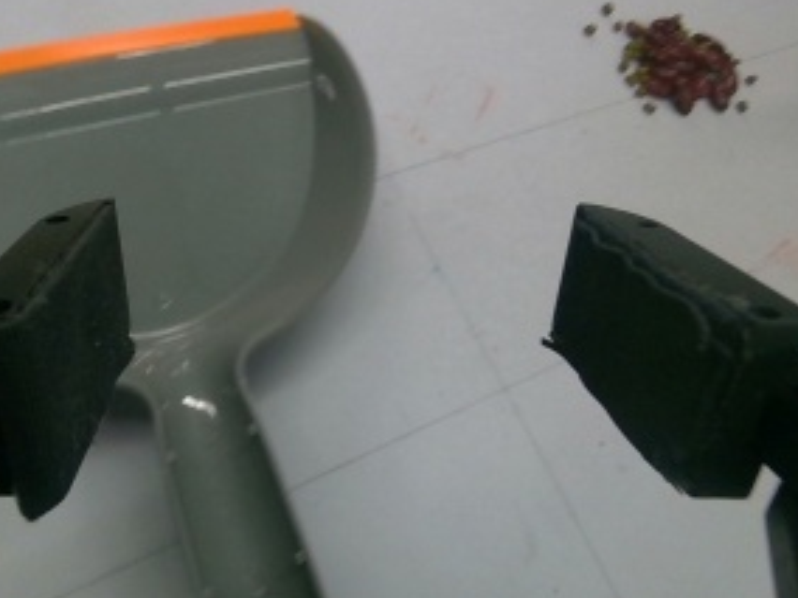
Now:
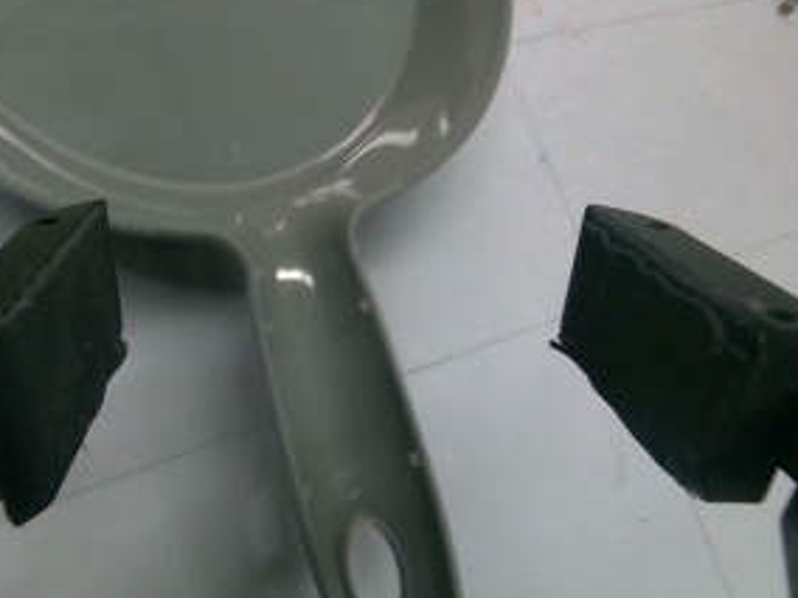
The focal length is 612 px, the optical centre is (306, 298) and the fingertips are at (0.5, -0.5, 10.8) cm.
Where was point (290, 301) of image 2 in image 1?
[199, 428]
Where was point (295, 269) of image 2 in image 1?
[201, 399]
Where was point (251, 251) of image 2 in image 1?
[155, 392]
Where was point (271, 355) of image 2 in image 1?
[175, 480]
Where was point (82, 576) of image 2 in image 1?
out of view
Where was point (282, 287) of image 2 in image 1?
[191, 416]
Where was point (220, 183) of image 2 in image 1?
[146, 330]
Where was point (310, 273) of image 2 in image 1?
[213, 403]
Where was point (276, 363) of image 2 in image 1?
[181, 486]
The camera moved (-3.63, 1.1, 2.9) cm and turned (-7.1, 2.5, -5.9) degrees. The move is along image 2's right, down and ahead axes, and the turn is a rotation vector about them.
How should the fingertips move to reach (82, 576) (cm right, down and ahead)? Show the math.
Same point in image 1: out of view, so can't triangulate
Estimated depth ≈ 13.9 cm
Right of the camera = (x − centre x) × depth / focal length = (82 − 306) × 13.9 / 612 = -5.1 cm
Down from the camera = (y − centre y) × depth / focal length = (576 − 298) × 13.9 / 612 = 6.3 cm
From the fingertips = (right, down, depth) − fingertips = (-5.1, 6.3, 13.9) − (0.5, -0.5, 10.8) = (-5.6, 6.8, 3.1) cm
Between the fingers? no
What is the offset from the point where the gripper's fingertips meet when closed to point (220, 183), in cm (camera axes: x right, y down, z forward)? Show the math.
Same point in image 1: (146, 330)
Lens distortion: small
Without the rotation = (146, 330) rotated by (7.1, -2.5, 5.9) degrees = (118, 236)
Shift in x = 118 − 220 = -102 px
Pixels from centre = 118 − 306 = -188 px
Depth = (focal length × move right − pixels from centre × move ahead) / shift = (612 × (-3.63) − (-188) × 2.9) / (-102) = (-2221.56 − (-545.2)) / (-102) = -1676.36 / (-102) = 16.4 cm
Right of the camera = (x − centre x) × depth / focal length = (220 − 306) × 16.4 / 612 = -2.3 cm
Down from the camera = (y − centre y) × depth / focal length = (183 − 298) × 16.4 / 612 = -3.1 cm
From the fingertips = (right, down, depth) − fingertips = (-2.3, -3.1, 16.4) − (0.5, -0.5, 10.8) = (-2.8, -2.6, 5.6) cm
Between the fingers? no
